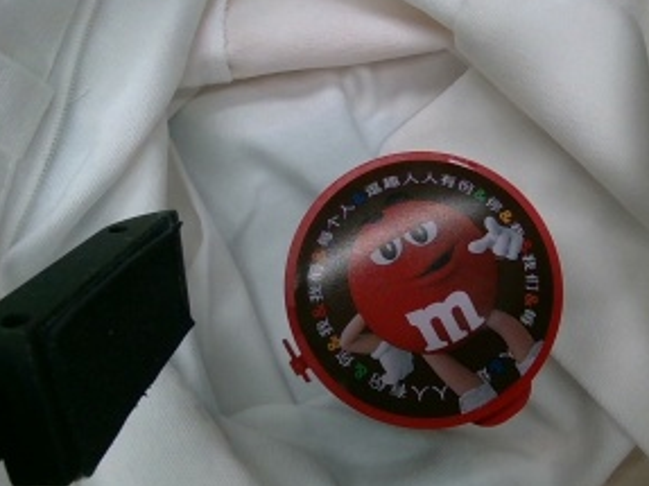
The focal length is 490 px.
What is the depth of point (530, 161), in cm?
19.0
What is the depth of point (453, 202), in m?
0.11
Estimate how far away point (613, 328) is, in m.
0.16
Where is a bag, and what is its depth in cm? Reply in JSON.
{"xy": [139, 87], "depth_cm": 16.1}
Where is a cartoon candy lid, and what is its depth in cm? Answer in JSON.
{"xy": [423, 285], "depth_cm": 10.9}
